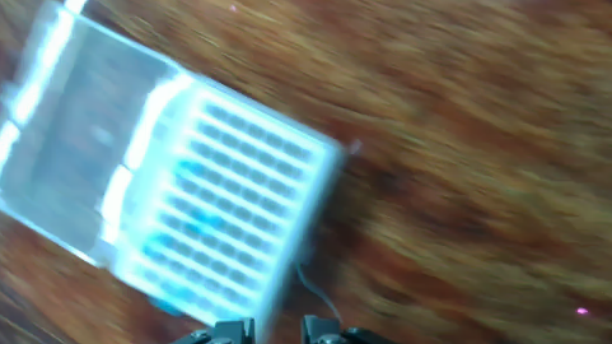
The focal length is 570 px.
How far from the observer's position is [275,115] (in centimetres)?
28.5

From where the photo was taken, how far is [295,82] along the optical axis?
1.114ft

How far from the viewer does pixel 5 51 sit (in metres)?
0.341

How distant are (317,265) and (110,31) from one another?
18.7cm

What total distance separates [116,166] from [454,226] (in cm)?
20.6

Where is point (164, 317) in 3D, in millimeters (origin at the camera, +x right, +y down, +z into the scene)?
(-87, 89, 350)

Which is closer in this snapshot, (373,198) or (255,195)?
(255,195)

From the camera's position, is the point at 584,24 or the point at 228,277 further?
the point at 584,24

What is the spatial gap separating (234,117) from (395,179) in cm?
11.0

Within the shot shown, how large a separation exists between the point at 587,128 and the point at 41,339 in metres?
0.351

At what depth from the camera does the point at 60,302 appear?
1.153 ft

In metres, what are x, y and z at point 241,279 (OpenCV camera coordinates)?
(-0.033, 0.054, 0.289)

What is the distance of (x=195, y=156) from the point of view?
0.287 meters

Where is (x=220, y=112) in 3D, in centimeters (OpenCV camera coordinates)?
(-4.2, -2.9, 28.4)

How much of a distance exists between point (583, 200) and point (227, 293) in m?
0.212

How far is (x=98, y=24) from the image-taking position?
1.113 feet

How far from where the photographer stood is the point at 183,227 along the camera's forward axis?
29.0cm

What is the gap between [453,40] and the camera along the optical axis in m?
0.336

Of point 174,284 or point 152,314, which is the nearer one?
point 174,284

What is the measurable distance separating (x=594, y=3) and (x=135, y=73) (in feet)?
0.881

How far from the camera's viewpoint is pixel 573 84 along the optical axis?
337 millimetres
